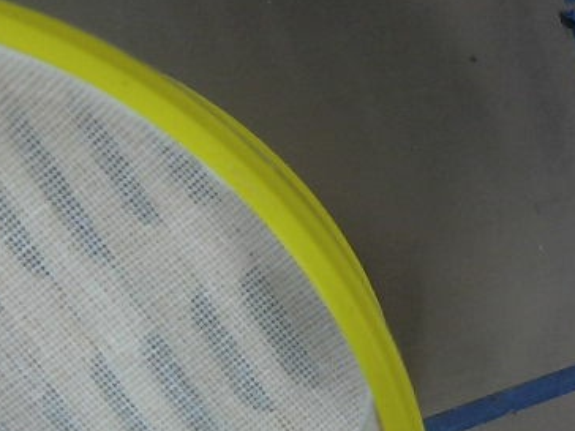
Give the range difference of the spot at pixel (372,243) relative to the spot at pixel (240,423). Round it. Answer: 0.09 meters behind.
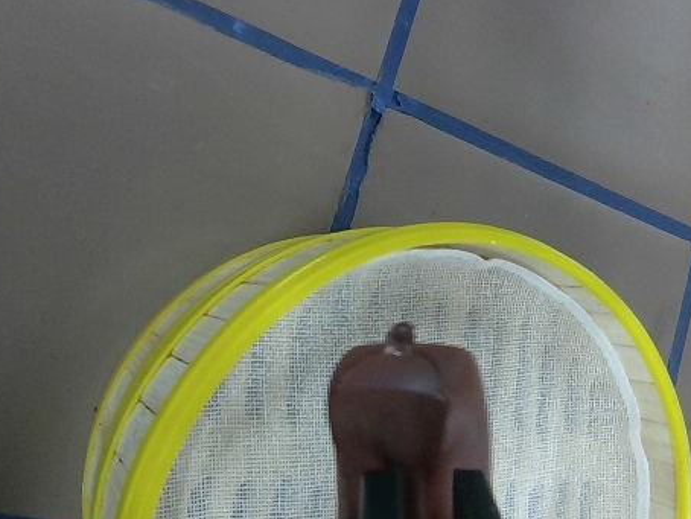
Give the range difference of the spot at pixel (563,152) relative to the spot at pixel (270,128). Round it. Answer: 0.06 meters behind.
